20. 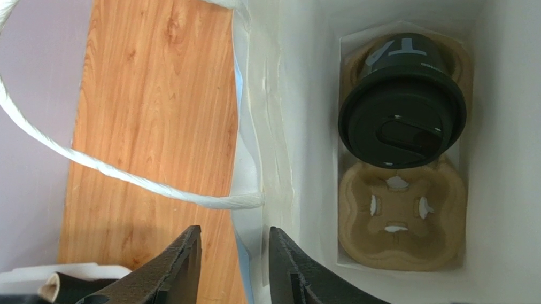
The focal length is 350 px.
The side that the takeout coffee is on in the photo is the right.
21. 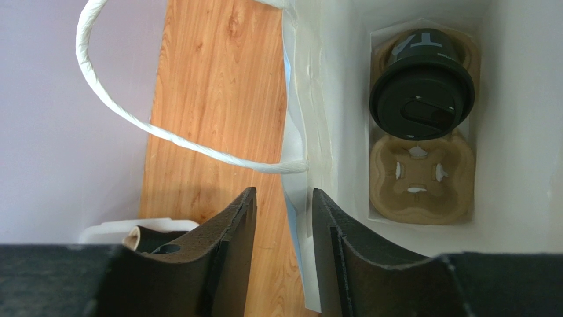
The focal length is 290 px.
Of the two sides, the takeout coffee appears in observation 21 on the right.
